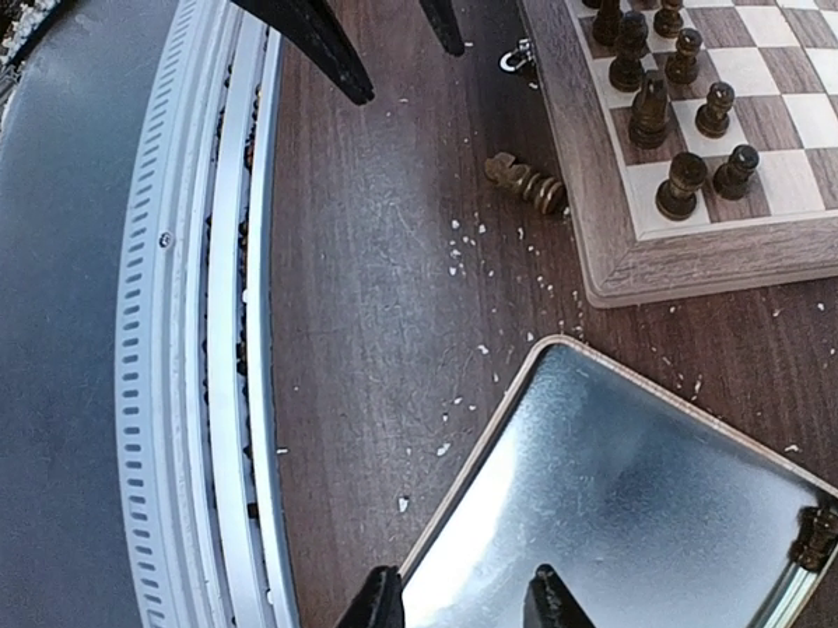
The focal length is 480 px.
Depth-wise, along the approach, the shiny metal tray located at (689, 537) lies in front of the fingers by 6.2 cm.
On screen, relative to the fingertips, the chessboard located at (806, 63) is higher.
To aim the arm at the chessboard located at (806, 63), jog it 17.6 cm to the right and 14.4 cm up.
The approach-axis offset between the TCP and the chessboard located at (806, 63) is 14.6 cm.
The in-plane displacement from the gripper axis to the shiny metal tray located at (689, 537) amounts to 9.9 cm to the right and 6.4 cm down.
